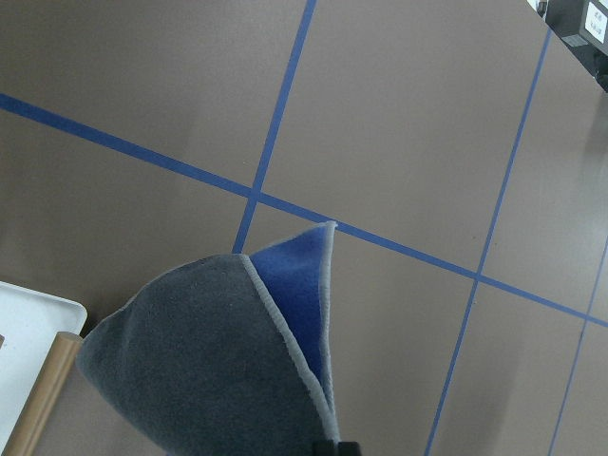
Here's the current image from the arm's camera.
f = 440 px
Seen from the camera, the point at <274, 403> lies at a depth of 6.8 in.
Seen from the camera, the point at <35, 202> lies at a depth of 13.0 in.
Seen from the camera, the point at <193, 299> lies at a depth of 8.8 in.
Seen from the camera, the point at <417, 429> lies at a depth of 24.5 in.
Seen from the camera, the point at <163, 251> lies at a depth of 15.4 in.
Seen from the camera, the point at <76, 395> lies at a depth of 14.3 in.
